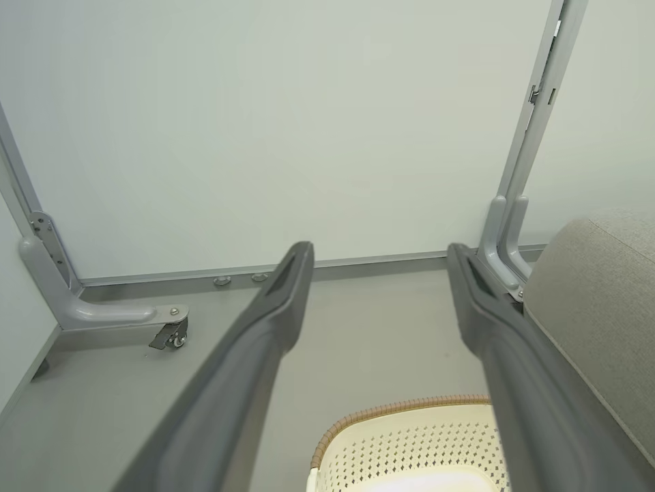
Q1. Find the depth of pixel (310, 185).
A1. 66.9 centimeters

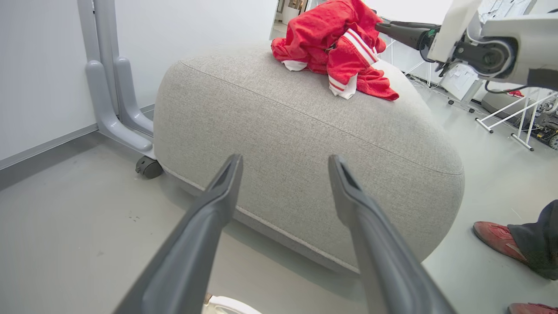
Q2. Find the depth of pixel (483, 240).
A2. 66.4 centimeters

